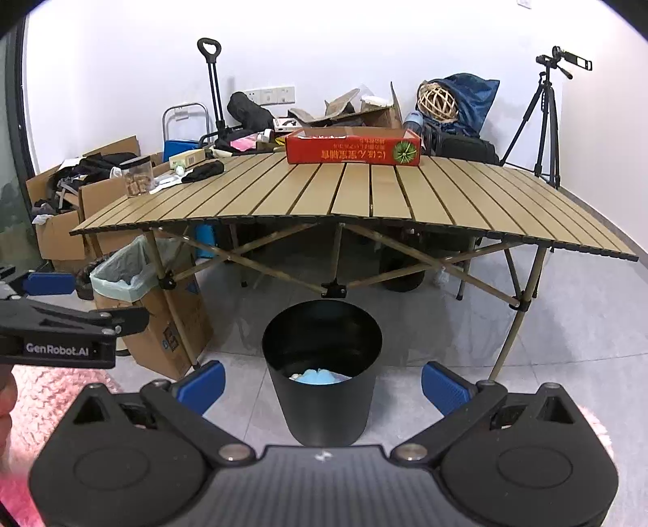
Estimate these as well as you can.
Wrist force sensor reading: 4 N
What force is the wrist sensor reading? The wrist force sensor reads 4 N.
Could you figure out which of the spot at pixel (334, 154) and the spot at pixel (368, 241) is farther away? The spot at pixel (368, 241).
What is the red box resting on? The red box is resting on the table.
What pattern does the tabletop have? It has parallel tan slats with dark gaps between them.
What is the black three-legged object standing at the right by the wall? It is a tripod.
